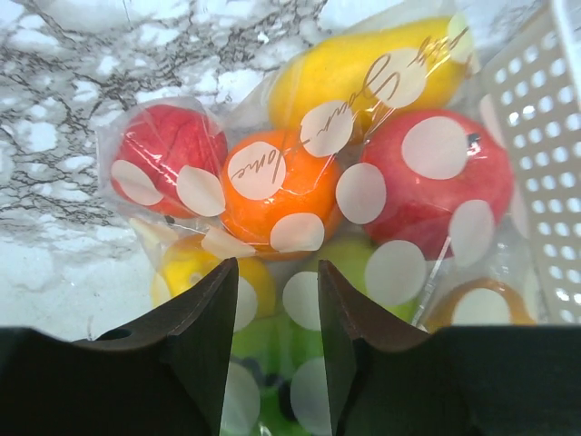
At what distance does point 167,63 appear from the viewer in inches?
9.89

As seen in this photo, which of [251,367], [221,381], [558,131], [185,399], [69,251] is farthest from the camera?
[69,251]

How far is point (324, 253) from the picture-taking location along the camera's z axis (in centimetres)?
17.6

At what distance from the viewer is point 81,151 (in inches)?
9.86

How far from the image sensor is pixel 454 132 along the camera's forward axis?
157 mm

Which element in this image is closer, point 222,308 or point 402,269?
point 222,308

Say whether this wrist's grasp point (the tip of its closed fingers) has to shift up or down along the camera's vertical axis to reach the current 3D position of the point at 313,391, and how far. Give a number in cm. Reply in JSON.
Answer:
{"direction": "down", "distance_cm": 5.4}

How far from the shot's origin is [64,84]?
0.251 m

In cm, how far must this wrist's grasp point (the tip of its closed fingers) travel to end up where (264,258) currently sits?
3.1

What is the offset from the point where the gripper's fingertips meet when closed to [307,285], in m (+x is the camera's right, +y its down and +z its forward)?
(0.013, 0.010, 0.014)

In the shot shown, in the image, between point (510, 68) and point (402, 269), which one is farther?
point (510, 68)

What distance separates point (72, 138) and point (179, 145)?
11.9 cm

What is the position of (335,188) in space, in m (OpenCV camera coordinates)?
(0.021, -0.017, 0.175)

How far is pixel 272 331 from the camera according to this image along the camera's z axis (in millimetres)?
164

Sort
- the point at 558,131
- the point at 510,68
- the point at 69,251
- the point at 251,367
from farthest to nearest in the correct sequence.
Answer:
1. the point at 69,251
2. the point at 510,68
3. the point at 558,131
4. the point at 251,367

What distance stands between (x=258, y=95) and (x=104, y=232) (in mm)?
145

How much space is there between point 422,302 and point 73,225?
235 mm

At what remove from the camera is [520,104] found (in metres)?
0.217

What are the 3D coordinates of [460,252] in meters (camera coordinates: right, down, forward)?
(0.073, 0.013, 0.156)

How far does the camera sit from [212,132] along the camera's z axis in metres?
0.198

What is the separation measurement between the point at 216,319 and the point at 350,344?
0.051 m

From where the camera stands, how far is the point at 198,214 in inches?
7.16

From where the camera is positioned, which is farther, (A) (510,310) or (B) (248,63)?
(B) (248,63)

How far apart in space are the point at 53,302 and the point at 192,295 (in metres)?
0.209

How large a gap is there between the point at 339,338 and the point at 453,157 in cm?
11.1

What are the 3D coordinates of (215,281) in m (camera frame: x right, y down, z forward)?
(-0.025, 0.019, 0.115)

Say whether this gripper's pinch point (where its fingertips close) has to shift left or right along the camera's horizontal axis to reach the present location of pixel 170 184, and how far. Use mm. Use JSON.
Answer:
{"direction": "left", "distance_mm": 57}
